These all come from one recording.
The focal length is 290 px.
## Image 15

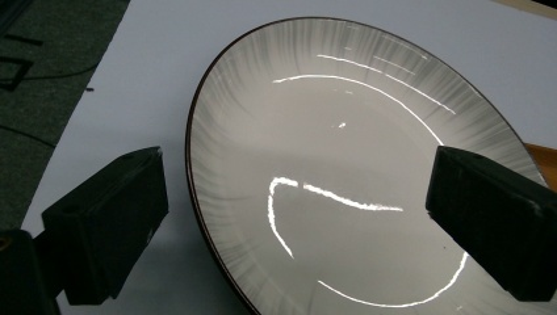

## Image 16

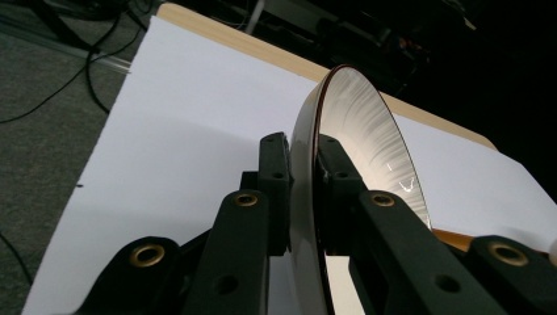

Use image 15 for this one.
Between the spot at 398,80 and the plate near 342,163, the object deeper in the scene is the spot at 398,80.
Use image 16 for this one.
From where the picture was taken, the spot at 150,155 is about 22 centimeters away.
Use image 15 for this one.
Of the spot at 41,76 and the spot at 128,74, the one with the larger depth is the spot at 41,76.
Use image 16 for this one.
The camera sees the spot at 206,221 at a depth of 20 centimeters.
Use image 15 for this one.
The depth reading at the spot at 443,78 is 18 centimeters.
